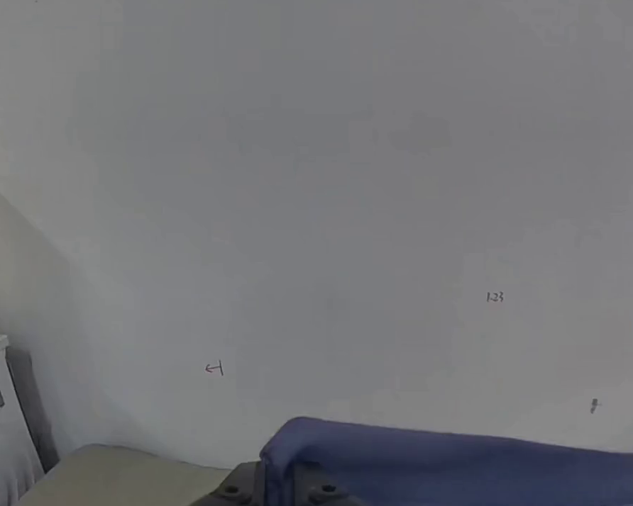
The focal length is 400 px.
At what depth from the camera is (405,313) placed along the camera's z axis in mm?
850

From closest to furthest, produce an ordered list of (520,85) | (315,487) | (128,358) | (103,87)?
1. (315,487)
2. (520,85)
3. (103,87)
4. (128,358)

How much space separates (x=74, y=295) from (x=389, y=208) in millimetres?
817

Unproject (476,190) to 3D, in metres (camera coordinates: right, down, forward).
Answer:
(0.331, -0.133, 0.795)

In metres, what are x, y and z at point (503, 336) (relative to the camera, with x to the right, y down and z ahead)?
(0.424, 0.177, 0.835)

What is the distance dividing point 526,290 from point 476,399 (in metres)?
0.279

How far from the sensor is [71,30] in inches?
31.81

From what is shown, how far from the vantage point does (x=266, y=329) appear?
0.888 metres

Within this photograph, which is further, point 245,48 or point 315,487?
point 245,48

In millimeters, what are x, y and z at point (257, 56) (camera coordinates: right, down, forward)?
(-116, -421, 791)

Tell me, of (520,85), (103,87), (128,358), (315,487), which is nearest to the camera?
(315,487)

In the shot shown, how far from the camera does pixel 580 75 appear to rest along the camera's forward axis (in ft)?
2.377

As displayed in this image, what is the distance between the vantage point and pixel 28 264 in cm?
93.1

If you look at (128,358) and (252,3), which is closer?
(252,3)

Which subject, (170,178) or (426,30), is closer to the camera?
(426,30)

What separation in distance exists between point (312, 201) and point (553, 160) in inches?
20.80

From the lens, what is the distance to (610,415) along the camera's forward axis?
2.739 ft

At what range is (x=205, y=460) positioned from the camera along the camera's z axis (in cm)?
96.3

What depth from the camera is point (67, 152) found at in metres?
0.867

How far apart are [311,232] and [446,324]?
1.165ft

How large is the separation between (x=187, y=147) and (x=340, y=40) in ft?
1.308

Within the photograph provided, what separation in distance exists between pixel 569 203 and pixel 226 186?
0.748 metres

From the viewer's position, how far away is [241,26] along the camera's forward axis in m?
0.781
